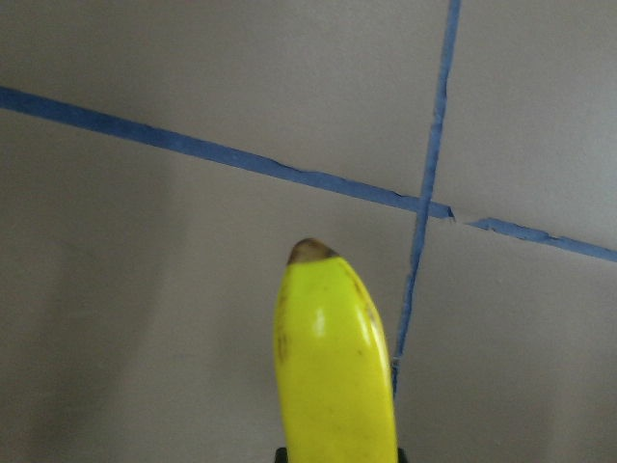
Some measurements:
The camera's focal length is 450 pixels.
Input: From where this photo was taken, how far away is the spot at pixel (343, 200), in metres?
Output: The depth is 0.285 metres.
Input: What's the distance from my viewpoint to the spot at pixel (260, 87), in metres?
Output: Somewhere near 0.259 metres.
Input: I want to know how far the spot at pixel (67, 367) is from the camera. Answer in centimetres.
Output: Somewhere near 22.8 centimetres.
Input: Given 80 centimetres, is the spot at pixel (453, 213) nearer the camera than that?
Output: Yes
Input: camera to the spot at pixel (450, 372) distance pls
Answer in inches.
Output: Close to 12.9 inches.
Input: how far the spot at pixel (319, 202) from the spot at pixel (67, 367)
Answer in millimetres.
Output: About 165 millimetres apart.
